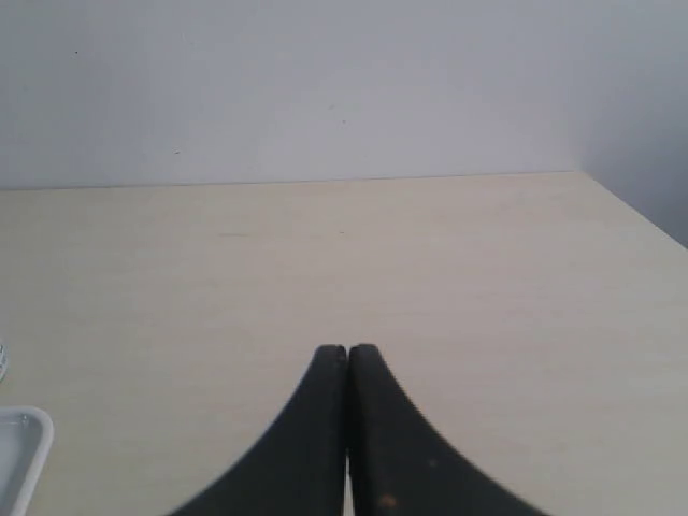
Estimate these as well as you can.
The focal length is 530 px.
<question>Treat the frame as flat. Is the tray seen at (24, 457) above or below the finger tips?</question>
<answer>below</answer>
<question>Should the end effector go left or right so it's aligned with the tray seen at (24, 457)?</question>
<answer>left</answer>
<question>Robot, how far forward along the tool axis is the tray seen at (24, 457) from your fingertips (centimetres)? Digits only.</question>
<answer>15.5</answer>
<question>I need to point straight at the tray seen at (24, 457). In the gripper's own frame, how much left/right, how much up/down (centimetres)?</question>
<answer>19.0 left, 16.1 down</answer>
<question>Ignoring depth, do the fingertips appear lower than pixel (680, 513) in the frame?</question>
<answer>no</answer>
